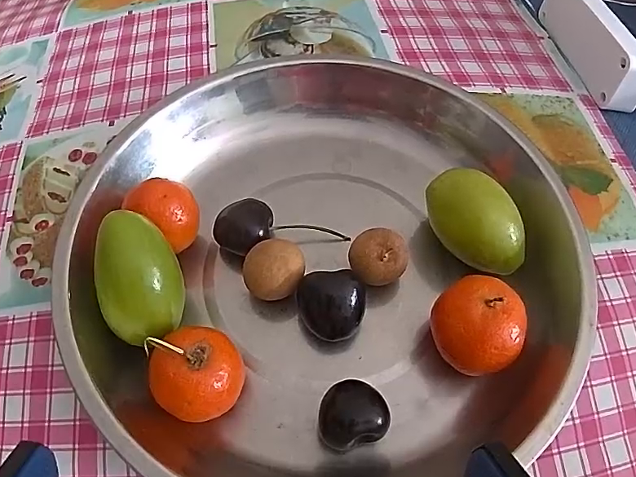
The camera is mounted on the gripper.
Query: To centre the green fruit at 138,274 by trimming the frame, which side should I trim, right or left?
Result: right
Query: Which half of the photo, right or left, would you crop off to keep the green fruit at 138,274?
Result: right
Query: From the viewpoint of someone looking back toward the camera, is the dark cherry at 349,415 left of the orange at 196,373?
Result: yes
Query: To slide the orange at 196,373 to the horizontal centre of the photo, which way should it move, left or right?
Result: right
